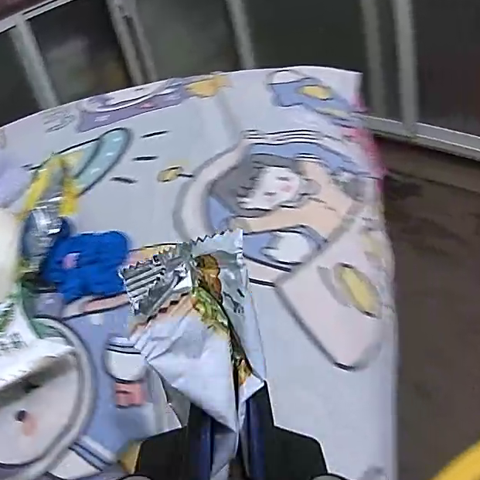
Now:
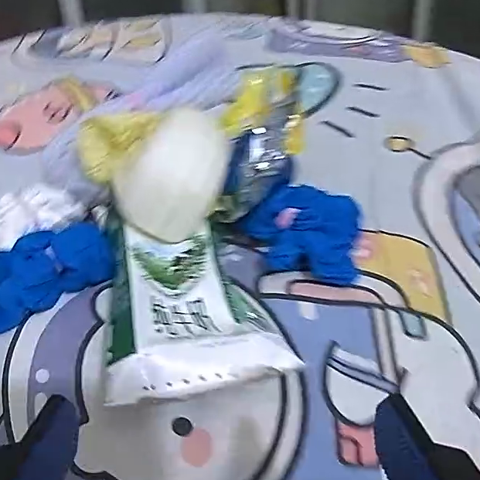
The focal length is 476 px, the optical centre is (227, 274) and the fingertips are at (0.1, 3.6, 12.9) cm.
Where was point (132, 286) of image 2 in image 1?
out of view
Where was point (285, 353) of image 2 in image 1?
[61, 346]
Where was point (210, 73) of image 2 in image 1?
[5, 176]
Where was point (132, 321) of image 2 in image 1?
out of view
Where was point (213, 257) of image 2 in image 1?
[21, 303]
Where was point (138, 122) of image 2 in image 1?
out of view
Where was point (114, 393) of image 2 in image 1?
out of view
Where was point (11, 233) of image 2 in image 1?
out of view
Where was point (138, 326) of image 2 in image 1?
out of view
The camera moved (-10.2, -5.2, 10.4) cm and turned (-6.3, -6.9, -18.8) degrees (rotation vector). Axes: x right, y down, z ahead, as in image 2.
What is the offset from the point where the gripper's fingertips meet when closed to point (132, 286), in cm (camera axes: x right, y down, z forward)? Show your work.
Match in image 1: out of view, so can't triangulate
Estimated depth ≈ 22.2 cm
Right of the camera = (x − centre x) × depth ÷ focal length = (132 − 227) × 22.2 ÷ 476 = -4.4 cm
Down from the camera = (y − centre y) × depth ÷ focal length = (286 − 274) × 22.2 ÷ 476 = 0.6 cm
From the fingertips = (right, down, depth) − fingertips = (-4.4, 0.6, 22.2) − (0.1, 3.6, 12.9) = (-4.5, -3.0, 9.3) cm
Between the fingers? no
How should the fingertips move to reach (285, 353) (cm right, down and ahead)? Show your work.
Match in image 1: (61, 346)
Lens distortion: too large to triangulate
Estimated depth ≈ 20.3 cm
Right of the camera = (x − centre x) × depth ÷ focal length = (285 − 227) × 20.3 ÷ 476 = 2.5 cm
Down from the camera = (y − centre y) × depth ÷ focal length = (353 − 274) × 20.3 ÷ 476 = 3.4 cm
From the fingertips = (right, down, depth) − fingertips = (2.5, 3.4, 20.3) − (0.1, 3.6, 12.9) = (2.4, -0.2, 7.4) cm
Between the fingers? no
